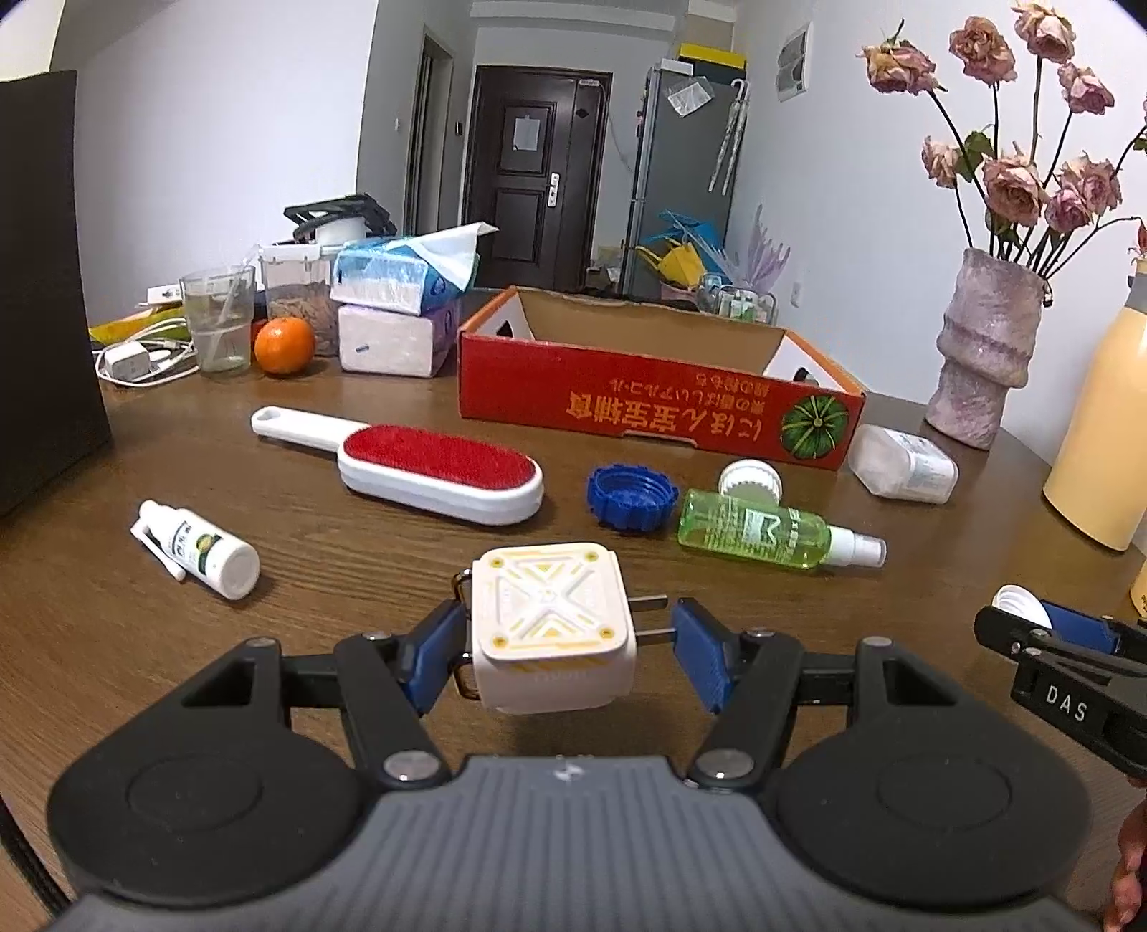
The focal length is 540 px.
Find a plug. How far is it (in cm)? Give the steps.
Location: (553, 628)
Edge pixels: (470, 634), (633, 622)
Size in the image = √((633 − 470)² + (634 − 622)²) = 163 px
Real size ≈ 4.0 cm
Distance = focal length × real size ÷ size in the image = 540 × 4.0 ÷ 163 = 13.3 cm
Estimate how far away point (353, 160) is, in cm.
218.4
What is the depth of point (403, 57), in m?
2.30
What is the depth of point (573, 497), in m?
0.34
